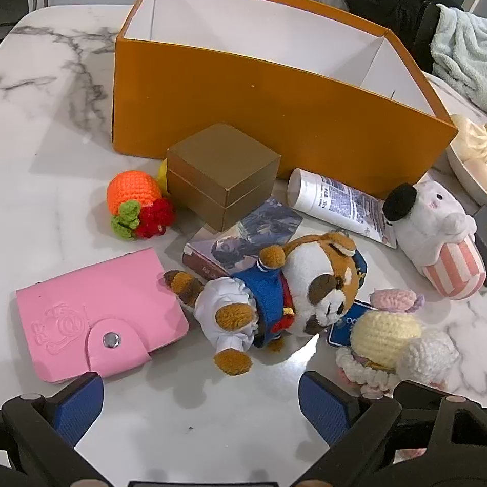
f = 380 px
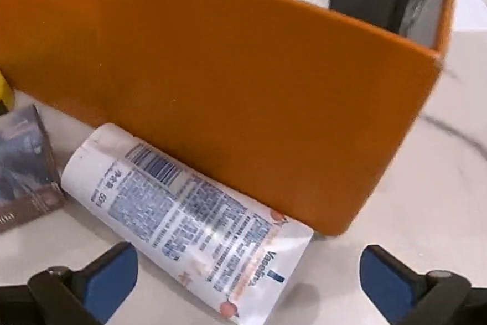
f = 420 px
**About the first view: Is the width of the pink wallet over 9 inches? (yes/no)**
no

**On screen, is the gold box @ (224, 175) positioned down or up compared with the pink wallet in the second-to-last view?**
up

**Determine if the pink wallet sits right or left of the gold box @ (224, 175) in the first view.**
left

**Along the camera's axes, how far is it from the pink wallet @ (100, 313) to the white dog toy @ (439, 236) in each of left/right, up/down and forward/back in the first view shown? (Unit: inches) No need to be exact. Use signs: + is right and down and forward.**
[+11, -2, +3]

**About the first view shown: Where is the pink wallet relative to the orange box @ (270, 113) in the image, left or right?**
left

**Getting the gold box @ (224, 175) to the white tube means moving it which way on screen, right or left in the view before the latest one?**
right

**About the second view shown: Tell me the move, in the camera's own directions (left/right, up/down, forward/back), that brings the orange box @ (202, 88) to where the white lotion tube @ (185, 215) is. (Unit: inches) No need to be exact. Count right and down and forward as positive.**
[+0, +2, +1]

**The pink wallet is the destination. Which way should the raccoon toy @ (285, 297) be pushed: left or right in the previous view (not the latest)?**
left

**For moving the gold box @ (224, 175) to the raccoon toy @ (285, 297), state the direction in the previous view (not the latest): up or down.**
down

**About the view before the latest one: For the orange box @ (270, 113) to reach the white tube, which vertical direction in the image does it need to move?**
down

